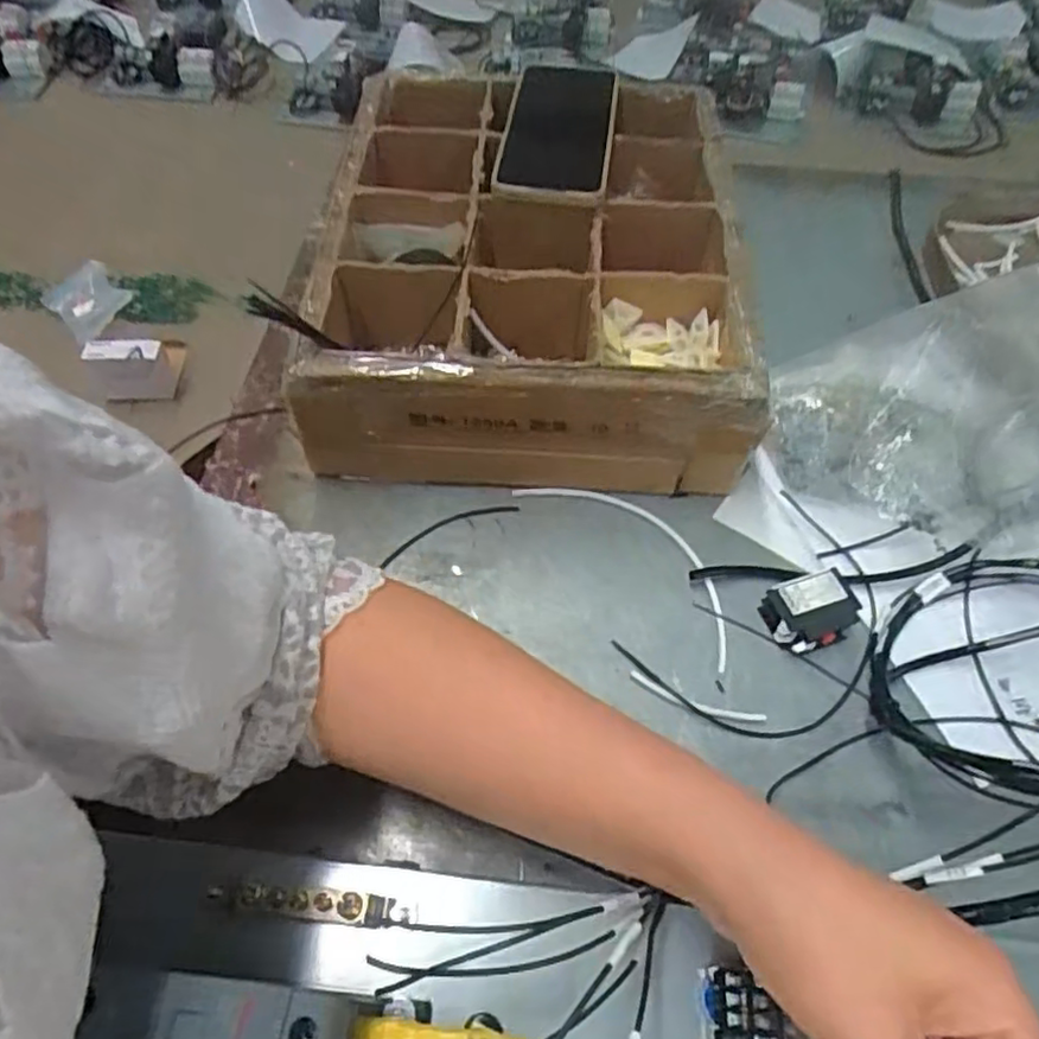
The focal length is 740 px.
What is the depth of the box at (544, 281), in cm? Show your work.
Edge pixels: (286, 378), (767, 378)
True span ≈ 35.2 cm
Span in pixels = 767 − 286 = 481 px
Depth = focal length × true span ÷ span in pixels = 740 × 35.2 ÷ 481 = 54.2 cm
